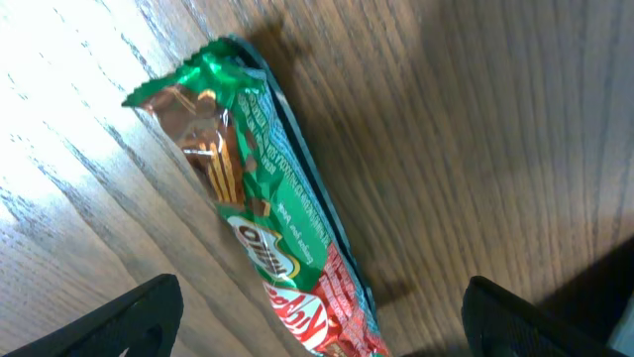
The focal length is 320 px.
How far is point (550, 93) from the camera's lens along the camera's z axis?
0.117 metres

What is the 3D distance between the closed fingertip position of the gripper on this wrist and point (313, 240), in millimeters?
15

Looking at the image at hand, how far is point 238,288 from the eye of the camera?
0.133 meters

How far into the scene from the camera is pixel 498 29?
0.102 m

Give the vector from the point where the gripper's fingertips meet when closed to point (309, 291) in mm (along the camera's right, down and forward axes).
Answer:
(-2, 3, 12)

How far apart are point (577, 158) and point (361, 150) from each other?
9.6 cm

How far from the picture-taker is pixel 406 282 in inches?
5.91

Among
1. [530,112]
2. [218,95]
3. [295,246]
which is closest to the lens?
[218,95]

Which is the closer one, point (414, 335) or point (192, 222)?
point (192, 222)

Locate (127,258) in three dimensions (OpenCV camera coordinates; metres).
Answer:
(-0.070, 0.029, 0.116)

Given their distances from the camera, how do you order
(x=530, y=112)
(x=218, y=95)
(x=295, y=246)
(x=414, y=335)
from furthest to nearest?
(x=414, y=335)
(x=530, y=112)
(x=295, y=246)
(x=218, y=95)

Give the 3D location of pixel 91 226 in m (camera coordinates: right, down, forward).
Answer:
(-0.077, 0.016, 0.108)

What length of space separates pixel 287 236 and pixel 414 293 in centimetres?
9.3

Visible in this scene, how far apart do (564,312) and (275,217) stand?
0.657ft

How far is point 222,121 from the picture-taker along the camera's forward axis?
71 millimetres

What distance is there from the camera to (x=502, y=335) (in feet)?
0.249

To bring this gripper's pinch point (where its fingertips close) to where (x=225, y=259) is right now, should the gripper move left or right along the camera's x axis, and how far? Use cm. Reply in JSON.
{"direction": "left", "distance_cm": 3.6}

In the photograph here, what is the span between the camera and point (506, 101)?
115 mm

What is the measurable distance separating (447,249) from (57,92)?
152 millimetres

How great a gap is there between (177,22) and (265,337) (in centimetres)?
13.4

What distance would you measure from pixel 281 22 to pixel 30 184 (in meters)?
0.091

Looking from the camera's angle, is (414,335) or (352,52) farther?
(414,335)

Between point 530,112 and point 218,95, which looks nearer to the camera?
point 218,95

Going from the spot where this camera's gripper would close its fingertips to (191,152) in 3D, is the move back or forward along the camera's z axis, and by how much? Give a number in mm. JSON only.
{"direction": "back", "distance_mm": 20}

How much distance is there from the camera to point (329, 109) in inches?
4.09

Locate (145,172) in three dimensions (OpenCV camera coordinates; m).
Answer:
(-0.056, -0.002, 0.102)

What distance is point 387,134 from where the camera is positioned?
112 millimetres
